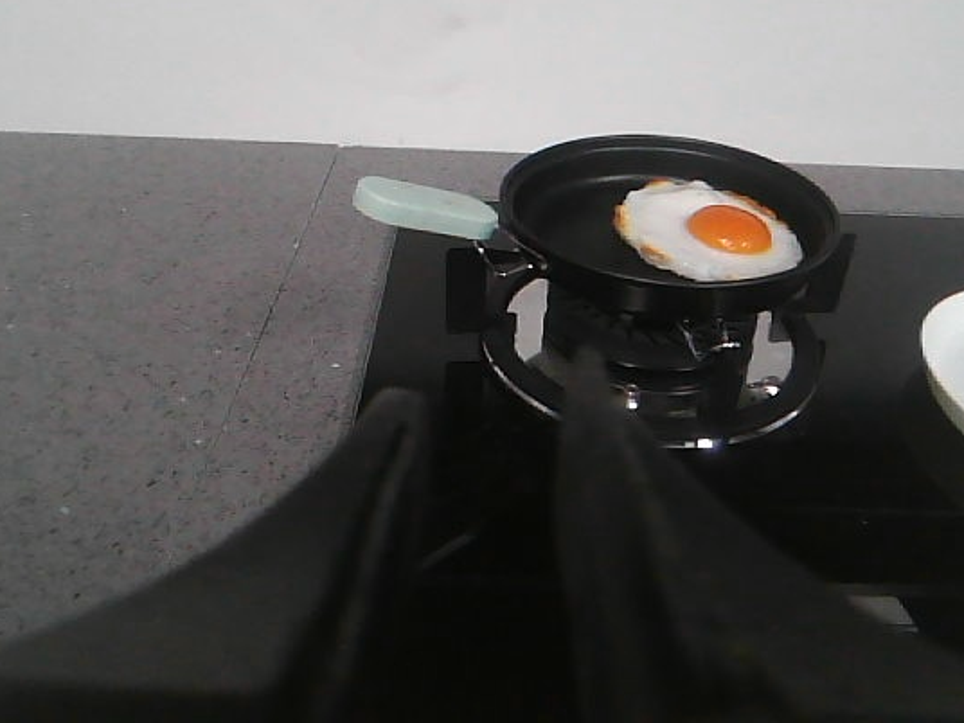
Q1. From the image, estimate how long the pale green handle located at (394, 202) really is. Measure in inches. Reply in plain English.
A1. Lengthwise, the pale green handle located at (394, 202) comes in at around 2.5 in.

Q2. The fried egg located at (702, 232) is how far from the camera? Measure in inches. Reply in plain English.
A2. In camera coordinates, the fried egg located at (702, 232) has a depth of 17.0 in.

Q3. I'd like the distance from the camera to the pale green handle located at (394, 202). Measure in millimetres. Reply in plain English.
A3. The estimated depth of the pale green handle located at (394, 202) from the camera is 363 mm.

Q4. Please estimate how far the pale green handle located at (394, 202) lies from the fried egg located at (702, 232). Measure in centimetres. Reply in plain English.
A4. Going straight from the pale green handle located at (394, 202) to the fried egg located at (702, 232) covers 15.8 cm.

